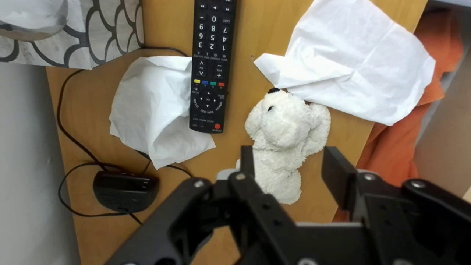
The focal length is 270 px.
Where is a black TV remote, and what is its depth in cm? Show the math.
Pixel: (210, 66)
Edges: (191, 65), (230, 67)
Span in pixels = √((230 − 191)² + (67 − 65)²) = 39 px
Actual span ≈ 5.0 cm
Distance = focal length × actual span / span in pixels = 270 × 5.0 / 39 = 34.6 cm
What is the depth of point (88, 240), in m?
0.558
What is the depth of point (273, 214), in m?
0.091
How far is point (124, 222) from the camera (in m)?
0.526
